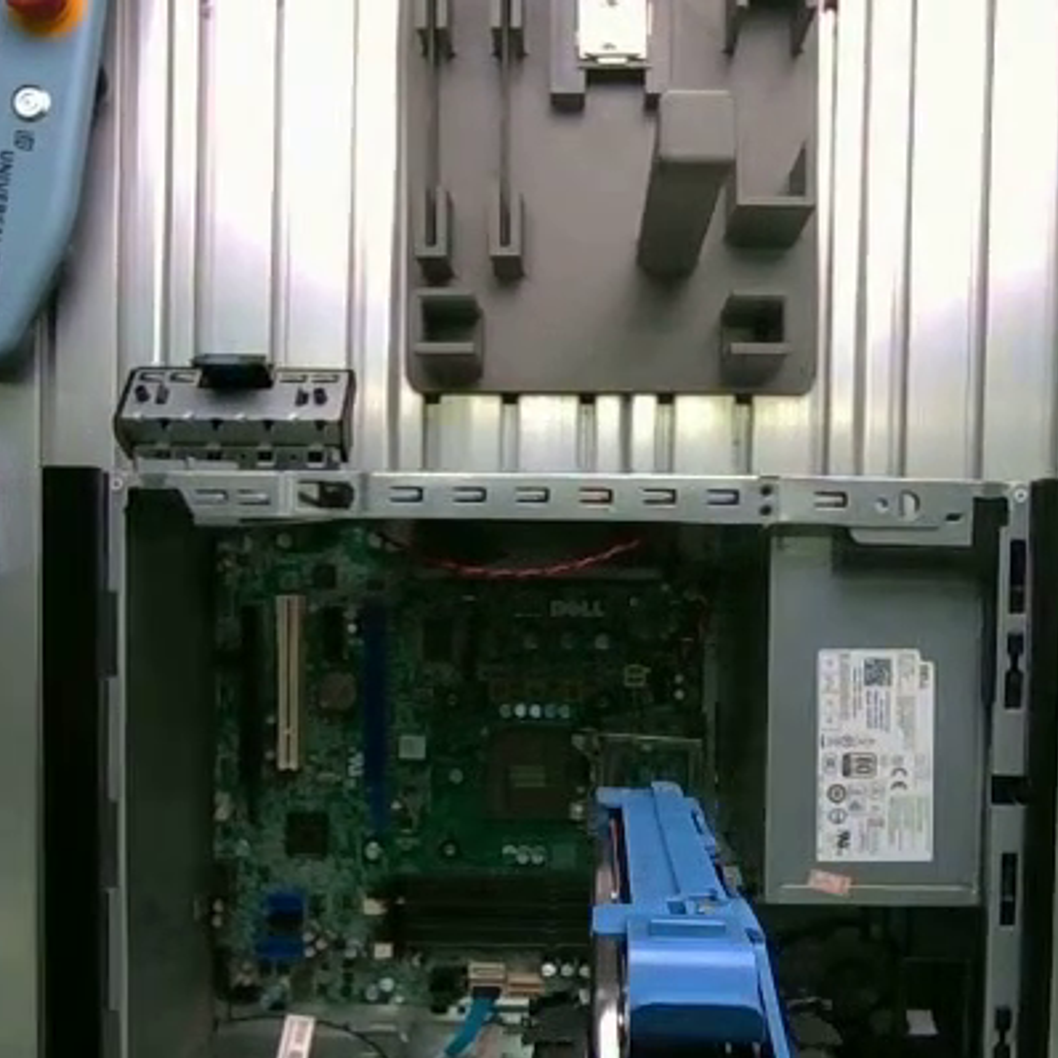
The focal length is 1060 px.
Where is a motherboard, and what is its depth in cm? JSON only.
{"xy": [431, 703], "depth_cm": 52.4}
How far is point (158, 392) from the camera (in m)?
0.41
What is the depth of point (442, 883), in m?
0.52
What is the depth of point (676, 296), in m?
0.53
